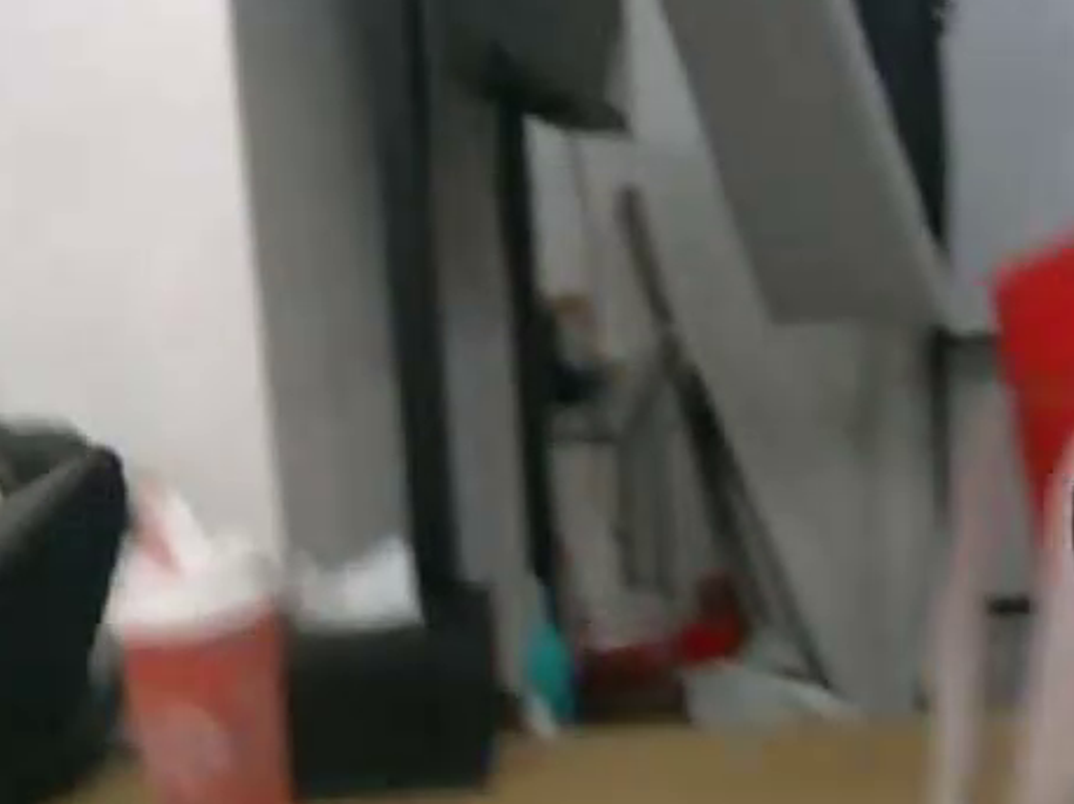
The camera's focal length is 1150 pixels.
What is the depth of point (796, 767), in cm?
82.1
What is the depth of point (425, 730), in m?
0.83
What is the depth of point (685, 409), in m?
3.00
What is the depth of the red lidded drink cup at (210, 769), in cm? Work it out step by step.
Physical span ≈ 7.1 cm
Edge pixels: (145, 778), (289, 759)
Apparent span = √((289 - 145)² + (778 - 759)²) = 145 px
Depth = focal length × physical span / apparent span = 1150 × 7.1 / 145 = 56.3 cm
